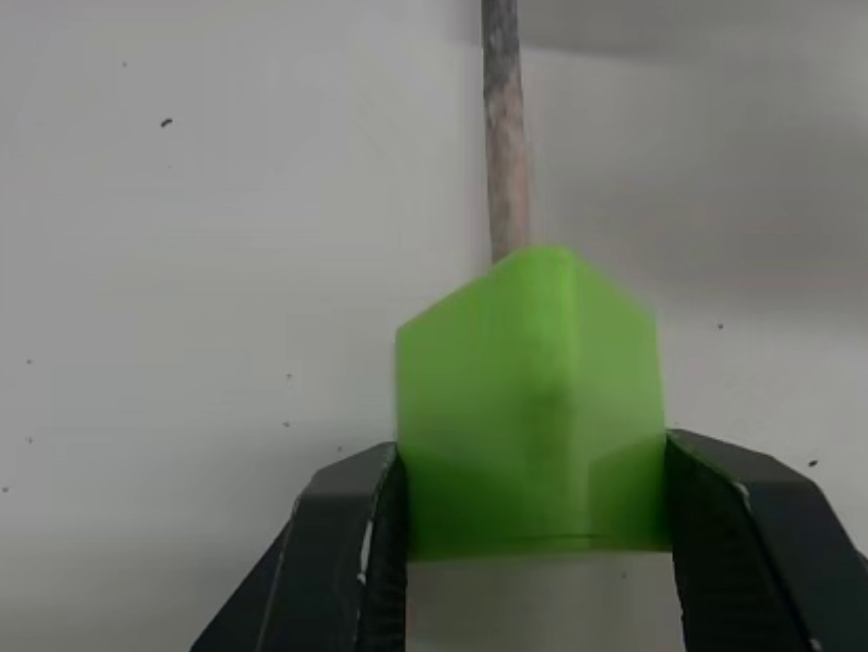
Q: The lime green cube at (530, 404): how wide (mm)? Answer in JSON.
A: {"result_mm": 31}
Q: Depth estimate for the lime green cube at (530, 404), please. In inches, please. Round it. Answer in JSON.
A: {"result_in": 3}
